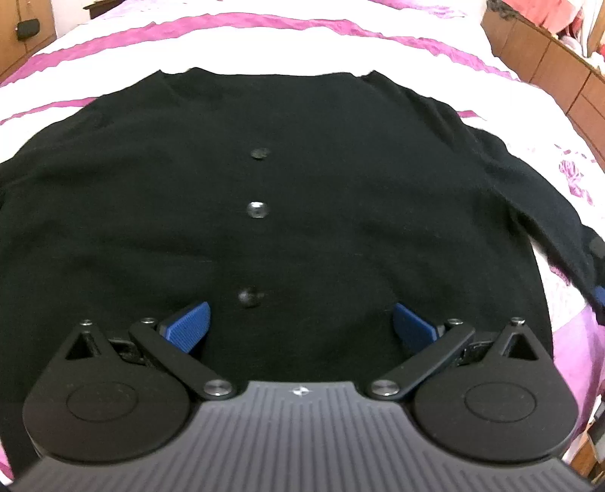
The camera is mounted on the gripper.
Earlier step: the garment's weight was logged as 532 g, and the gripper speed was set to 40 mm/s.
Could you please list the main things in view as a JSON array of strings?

["black garment with buttons", "white and pink patterned bedspread", "gripper with blue pads", "brown wooden furniture"]

What's the depth of the floral bedspread at (x=287, y=45) in this frame? Use a full sentence.

In this image, the depth of the floral bedspread at (x=287, y=45) is roughly 31.8cm.

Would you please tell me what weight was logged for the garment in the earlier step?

532 g

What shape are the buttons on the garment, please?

Round

Between pixel (x=224, y=271) and the black cardigan at (x=340, y=211), which is at greater depth? Use a full sentence.

Between pixel (x=224, y=271) and the black cardigan at (x=340, y=211), the more distant from the lens is the black cardigan at (x=340, y=211).

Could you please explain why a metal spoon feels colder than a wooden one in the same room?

Metal conducts heat away from your hand faster than wood does, so it feels colder even at the same temperature.

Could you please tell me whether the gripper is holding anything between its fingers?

No, the gripper's fingers are open and nothing is held between them.

